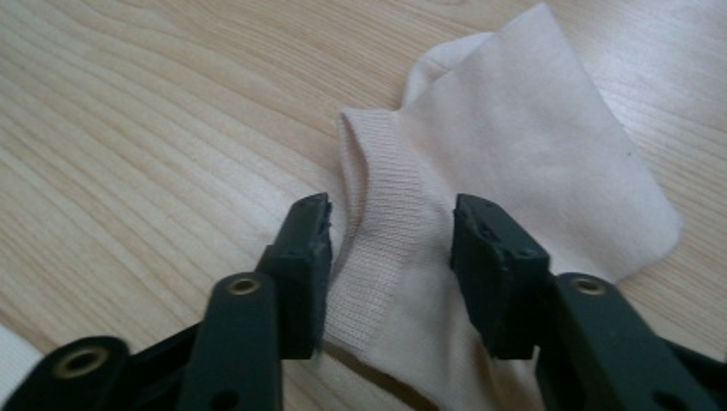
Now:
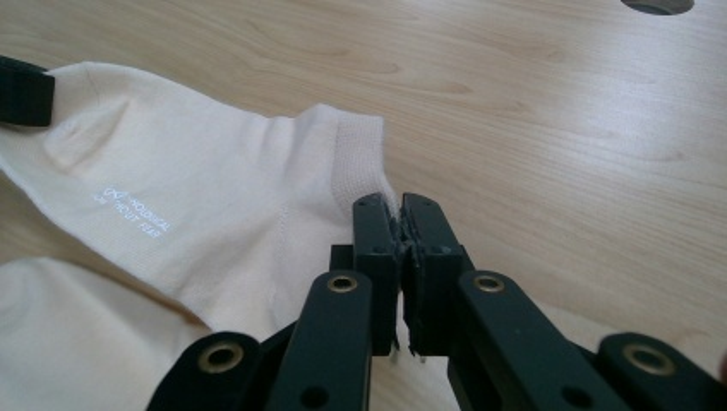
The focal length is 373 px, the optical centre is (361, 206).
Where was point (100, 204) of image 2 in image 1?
out of view
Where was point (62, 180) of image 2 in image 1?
out of view
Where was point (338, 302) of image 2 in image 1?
on the gripper
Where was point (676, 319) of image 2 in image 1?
out of view
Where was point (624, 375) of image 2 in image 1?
on the gripper
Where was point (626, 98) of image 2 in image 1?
out of view
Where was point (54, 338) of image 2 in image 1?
out of view
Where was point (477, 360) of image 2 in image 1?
on the gripper
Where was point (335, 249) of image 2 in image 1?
on the gripper
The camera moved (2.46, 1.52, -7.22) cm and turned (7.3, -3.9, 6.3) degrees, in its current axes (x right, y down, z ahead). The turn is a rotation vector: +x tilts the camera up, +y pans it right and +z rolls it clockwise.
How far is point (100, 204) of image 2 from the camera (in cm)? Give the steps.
Same point in image 1: out of view, so can't triangulate
Depth ≈ 15.5 cm
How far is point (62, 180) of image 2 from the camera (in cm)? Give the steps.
Same point in image 1: out of view, so can't triangulate
Depth ≈ 16.2 cm
